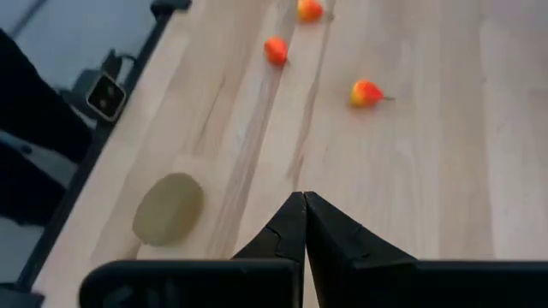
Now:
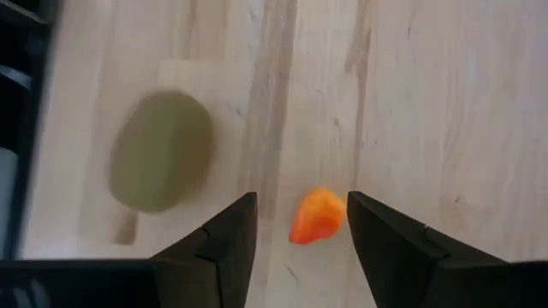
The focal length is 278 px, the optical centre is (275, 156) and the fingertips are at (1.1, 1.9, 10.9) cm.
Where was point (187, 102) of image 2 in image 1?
[191, 182]
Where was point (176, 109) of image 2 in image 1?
[184, 183]
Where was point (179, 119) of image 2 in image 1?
[185, 191]
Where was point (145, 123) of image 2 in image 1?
[165, 190]
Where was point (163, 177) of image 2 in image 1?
[170, 221]
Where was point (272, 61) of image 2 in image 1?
[245, 164]
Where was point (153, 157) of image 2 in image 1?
[167, 209]
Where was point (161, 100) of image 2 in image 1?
[177, 179]
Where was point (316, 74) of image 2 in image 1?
[270, 176]
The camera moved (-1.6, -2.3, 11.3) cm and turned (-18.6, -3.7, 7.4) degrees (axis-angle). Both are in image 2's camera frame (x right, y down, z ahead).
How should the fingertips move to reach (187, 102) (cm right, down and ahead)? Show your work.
Match in image 1: (191, 182)
Lens distortion: small
Corrected for the turn = (191, 182) rotated by (18.6, 3.7, -7.4) degrees = (207, 101)
Parallax in x = 207 - 187 = 20 px
Pixels from centre = 207 - 275 = -68 px
Depth = (focal length * move right - pixels from centre * move ahead) / parallax = (278 * (-1.6) - (-68) * 11.3) / 20 = (-444.8 - (-768.4)) / 20 = 323.6 / 20 = 16.2 cm
Right of the camera = (x - centre x) * depth / focal length = (187 - 275) * 16.2 / 278 = -5.1 cm
Down from the camera = (y - centre y) * depth / focal length = (102 - 156) * 16.2 / 278 = -3.1 cm
From the fingertips = (right, down, depth) - fingertips = (-5.1, -3.1, 16.2) - (1.1, 1.9, 10.9) = (-6.2, -5.0, 5.3) cm
Is that point where the fingertips would close? no
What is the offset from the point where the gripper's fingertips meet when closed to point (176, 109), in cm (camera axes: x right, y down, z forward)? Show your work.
Match in image 1: (184, 183)
Lens distortion: small
Corrected for the turn = (184, 183) rotated by (18.6, 3.7, -7.4) degrees = (201, 103)
Parallax in x = 201 - 176 = 25 px
Pixels from centre = 201 - 275 = -74 px
Depth = (focal length * move right - pixels from centre * move ahead) / parallax = (278 * (-1.6) - (-74) * 11.3) / 25 = (-444.8 - (-836.2)) / 25 = 391.4 / 25 = 15.7 cm
Right of the camera = (x - centre x) * depth / focal length = (176 - 275) * 15.7 / 278 = -5.6 cm
Down from the camera = (y - centre y) * depth / focal length = (109 - 156) * 15.7 / 278 = -2.7 cm
From the fingertips = (right, down, depth) - fingertips = (-5.6, -2.7, 15.7) - (1.1, 1.9, 10.9) = (-6.7, -4.6, 4.8) cm
Is that point where the fingertips would close? no
